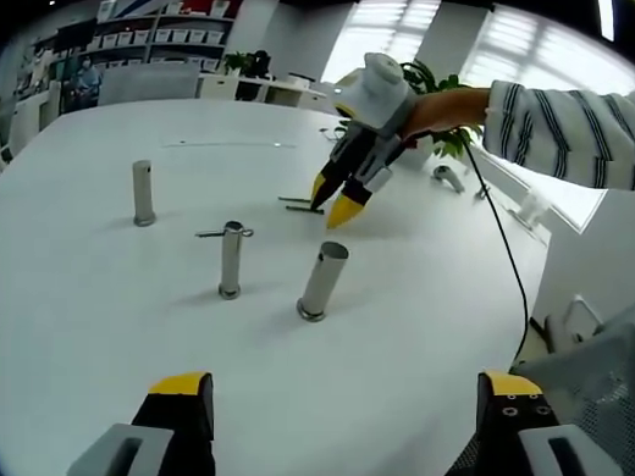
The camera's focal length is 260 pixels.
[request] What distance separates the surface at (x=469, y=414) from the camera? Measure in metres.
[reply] 0.15 metres
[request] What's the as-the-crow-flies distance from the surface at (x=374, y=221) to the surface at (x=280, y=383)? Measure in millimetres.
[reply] 278 millimetres
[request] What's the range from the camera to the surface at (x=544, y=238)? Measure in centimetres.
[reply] 90 centimetres
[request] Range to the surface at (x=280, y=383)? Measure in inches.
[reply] 6 inches
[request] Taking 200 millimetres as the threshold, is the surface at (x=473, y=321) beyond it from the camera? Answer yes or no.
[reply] Yes
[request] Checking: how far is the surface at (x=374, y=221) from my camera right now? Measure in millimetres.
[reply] 374 millimetres
